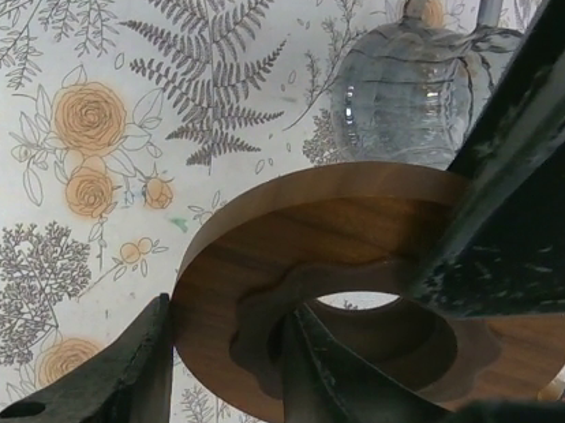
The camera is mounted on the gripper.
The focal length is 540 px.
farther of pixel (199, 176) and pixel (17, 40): pixel (199, 176)
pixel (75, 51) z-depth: 28.3 cm
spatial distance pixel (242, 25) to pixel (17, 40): 12.8 cm
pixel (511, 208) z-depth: 9.2 cm
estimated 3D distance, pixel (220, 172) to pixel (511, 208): 25.3 cm
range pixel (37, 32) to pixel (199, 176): 11.9 cm
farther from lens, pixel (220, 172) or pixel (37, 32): pixel (220, 172)
